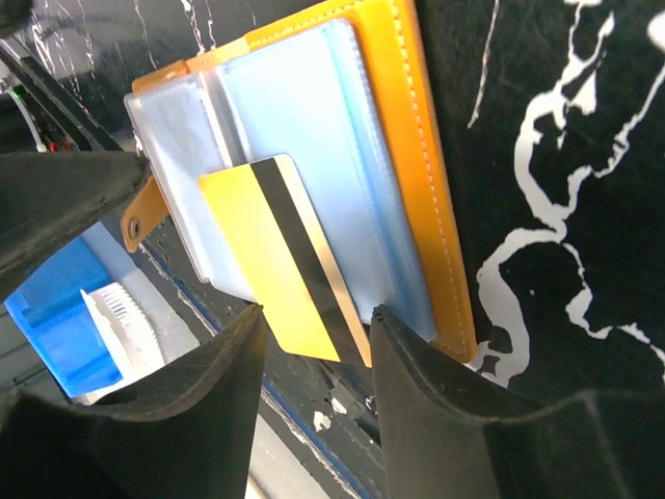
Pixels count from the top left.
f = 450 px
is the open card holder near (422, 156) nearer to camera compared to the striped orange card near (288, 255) yes
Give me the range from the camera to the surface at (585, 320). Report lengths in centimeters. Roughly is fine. 10 centimetres
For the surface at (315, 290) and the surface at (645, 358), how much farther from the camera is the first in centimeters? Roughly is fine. 7 centimetres
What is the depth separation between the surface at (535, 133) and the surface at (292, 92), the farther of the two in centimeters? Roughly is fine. 3 centimetres
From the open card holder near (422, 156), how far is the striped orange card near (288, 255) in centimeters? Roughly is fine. 7 centimetres
